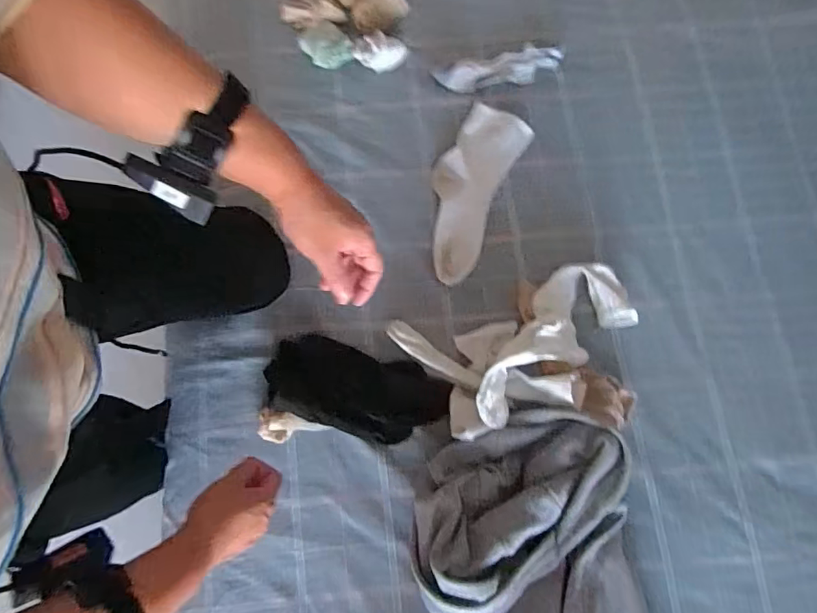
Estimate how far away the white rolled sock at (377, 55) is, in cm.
79.7
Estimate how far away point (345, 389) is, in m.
0.685
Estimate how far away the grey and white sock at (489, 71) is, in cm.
82.2
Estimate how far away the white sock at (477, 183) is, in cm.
77.0
